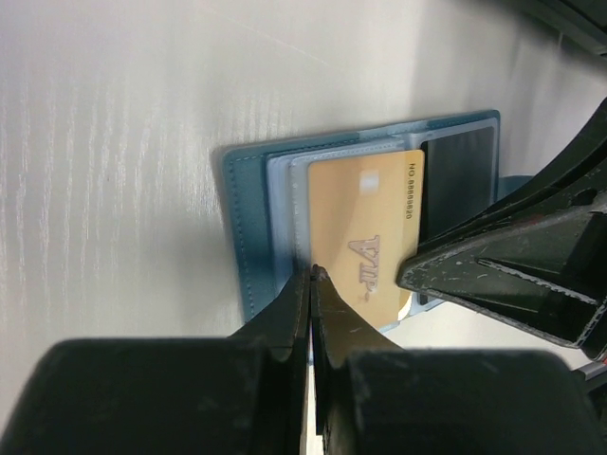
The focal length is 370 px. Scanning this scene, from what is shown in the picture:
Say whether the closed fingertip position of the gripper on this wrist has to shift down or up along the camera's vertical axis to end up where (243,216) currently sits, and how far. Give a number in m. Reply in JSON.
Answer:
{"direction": "up", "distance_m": 0.023}

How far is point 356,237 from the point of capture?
158 millimetres

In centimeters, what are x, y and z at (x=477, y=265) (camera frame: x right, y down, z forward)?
(7.5, 1.7, 16.4)

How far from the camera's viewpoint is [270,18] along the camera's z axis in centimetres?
12.9

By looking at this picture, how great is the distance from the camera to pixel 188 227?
13.1 cm

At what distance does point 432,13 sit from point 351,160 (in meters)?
0.082

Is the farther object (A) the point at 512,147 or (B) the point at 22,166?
(A) the point at 512,147

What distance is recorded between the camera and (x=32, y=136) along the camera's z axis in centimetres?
10.3

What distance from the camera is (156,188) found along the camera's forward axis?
0.403 feet

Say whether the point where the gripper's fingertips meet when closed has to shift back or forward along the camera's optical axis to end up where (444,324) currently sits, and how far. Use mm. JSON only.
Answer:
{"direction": "forward", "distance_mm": 76}

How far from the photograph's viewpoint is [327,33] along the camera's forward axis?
0.465 feet

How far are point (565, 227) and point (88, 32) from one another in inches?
7.20

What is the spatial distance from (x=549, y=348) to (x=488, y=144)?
22.5cm

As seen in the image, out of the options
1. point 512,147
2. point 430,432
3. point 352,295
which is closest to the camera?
point 430,432

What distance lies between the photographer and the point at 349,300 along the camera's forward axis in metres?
0.165

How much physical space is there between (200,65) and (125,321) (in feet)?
0.297

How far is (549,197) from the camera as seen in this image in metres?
0.152

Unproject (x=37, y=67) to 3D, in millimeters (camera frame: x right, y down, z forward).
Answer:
(-74, -44, 100)

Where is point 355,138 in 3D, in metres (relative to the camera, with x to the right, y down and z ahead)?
(0.020, -0.038, 0.156)

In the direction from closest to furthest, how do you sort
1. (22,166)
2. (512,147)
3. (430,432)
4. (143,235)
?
(430,432) → (22,166) → (143,235) → (512,147)

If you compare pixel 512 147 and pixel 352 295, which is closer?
pixel 352 295

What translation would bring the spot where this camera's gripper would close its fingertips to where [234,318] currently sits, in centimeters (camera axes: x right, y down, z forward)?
(-3.1, 1.8, 0.0)

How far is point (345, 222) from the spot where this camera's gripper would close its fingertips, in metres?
0.026

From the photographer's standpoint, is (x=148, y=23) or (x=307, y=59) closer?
(x=148, y=23)

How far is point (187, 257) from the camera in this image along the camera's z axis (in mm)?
134

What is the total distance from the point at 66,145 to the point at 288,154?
0.230 ft

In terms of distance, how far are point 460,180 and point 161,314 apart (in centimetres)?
15.0
